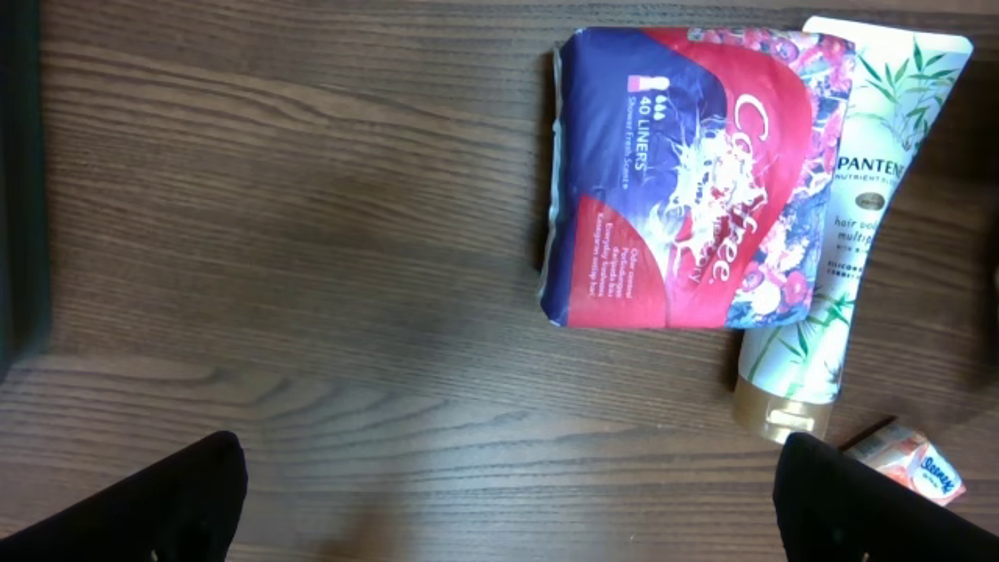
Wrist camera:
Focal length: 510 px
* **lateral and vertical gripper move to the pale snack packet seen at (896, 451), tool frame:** 23.8 cm to the right, then 15.2 cm down
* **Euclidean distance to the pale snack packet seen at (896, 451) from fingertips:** 32.2 cm
